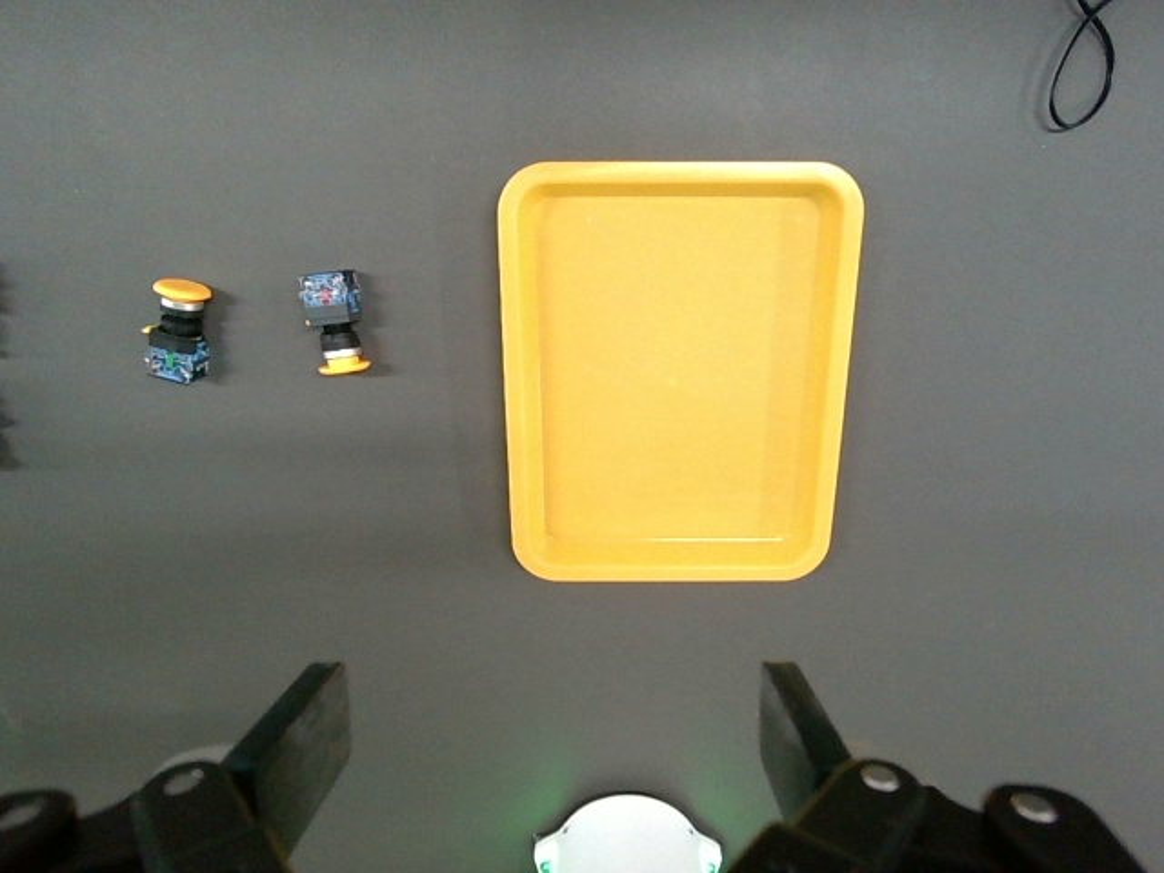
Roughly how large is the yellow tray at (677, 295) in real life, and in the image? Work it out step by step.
Actual span ≈ 33.1 cm
Opposite edges: (676, 578), (681, 162)
Span in the image = √((681 - 676)² + (578 - 162)²) = 416 px
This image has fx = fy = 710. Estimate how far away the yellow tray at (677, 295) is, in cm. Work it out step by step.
Depth = focal length × actual span / span in the image = 710 × 33.1 / 416 = 56.5 cm
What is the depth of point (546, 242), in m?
0.539
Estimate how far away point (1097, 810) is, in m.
0.697
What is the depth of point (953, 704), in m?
0.662
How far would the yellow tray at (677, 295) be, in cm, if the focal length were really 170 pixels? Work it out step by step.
Depth = focal length × actual span / span in the image = 170 × 33.1 / 416 = 13.5 cm
